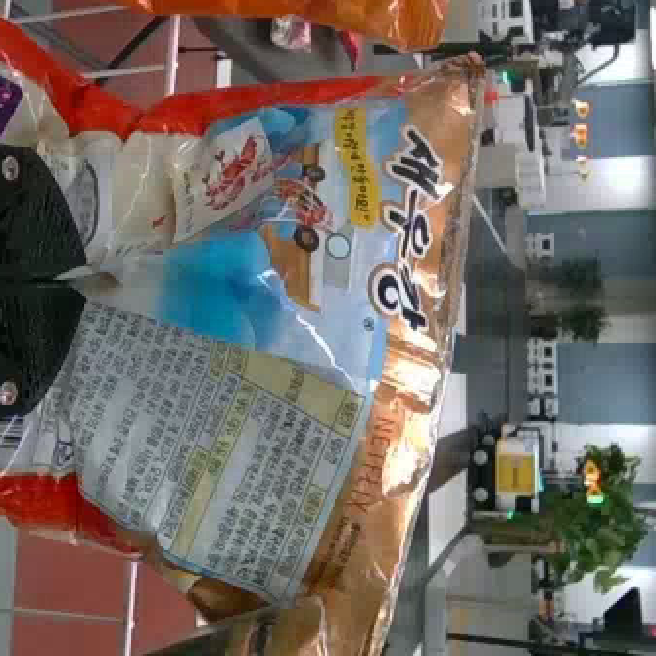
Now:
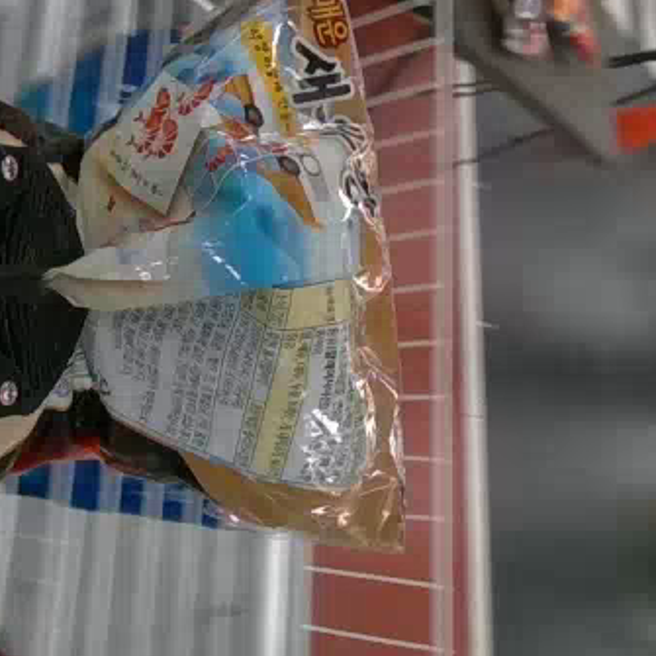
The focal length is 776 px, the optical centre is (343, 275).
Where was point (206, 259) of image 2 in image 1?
moved
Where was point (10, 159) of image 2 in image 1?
on the gripper
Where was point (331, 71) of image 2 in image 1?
moved
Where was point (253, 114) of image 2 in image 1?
moved
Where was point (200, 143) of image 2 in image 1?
moved
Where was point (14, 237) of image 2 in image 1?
on the gripper
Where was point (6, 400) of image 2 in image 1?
on the gripper
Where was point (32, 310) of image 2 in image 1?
on the gripper
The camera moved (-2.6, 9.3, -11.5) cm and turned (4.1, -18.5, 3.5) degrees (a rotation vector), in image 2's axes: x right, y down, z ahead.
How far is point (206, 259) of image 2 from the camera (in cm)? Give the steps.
Same point in image 1: it moved, so can't triangulate
Depth by eye ≈ 16.3 cm
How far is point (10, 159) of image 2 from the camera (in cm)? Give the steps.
Same point in image 1: it moves with the camera, so can't triangulate
Depth by eye ≈ 15.0 cm
